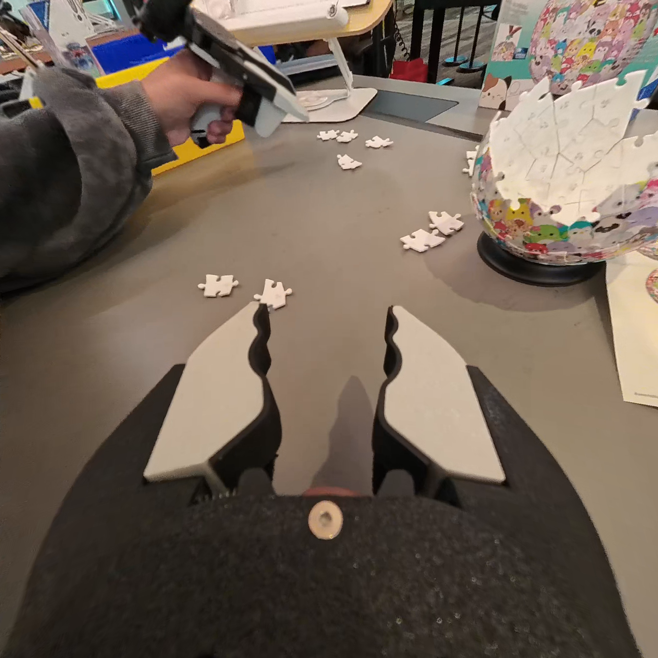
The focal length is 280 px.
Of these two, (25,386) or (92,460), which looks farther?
(25,386)

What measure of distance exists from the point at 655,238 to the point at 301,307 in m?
0.229

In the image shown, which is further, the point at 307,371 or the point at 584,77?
the point at 584,77

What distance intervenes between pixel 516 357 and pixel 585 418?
1.83 inches

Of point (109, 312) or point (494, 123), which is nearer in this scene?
point (494, 123)

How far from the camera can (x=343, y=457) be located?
0.531 ft

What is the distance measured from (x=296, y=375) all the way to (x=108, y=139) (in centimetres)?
31.3

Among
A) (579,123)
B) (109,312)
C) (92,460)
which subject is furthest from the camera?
(109,312)

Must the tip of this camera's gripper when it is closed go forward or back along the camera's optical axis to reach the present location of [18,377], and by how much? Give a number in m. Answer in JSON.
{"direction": "forward", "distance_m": 0.090}

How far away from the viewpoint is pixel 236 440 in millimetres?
66

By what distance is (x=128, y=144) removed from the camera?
0.960 feet

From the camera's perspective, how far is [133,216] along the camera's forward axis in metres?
0.382

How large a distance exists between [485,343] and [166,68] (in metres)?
0.431

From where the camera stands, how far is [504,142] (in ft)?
0.667

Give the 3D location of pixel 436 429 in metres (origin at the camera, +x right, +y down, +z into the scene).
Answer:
(0.027, 0.025, 0.070)

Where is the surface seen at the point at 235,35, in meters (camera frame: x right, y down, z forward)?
(-0.141, -0.444, 0.417)

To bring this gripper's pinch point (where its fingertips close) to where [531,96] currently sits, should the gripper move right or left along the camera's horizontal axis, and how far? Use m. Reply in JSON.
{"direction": "right", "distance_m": 0.147}

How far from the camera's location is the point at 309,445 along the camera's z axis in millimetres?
168

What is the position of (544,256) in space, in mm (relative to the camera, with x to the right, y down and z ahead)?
(147, -50, 188)

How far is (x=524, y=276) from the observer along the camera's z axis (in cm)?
21.6

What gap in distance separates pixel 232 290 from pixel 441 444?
23.8cm

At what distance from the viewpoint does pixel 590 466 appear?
5.63 inches

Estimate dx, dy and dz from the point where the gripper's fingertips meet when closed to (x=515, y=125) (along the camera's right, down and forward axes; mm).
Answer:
(146, -148, 72)

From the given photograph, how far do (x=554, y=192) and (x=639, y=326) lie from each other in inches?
5.20

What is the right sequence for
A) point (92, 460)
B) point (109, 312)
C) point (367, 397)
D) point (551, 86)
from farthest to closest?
1. point (551, 86)
2. point (109, 312)
3. point (367, 397)
4. point (92, 460)

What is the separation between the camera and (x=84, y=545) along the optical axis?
49 mm

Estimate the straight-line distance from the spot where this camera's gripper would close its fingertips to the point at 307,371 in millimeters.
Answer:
71
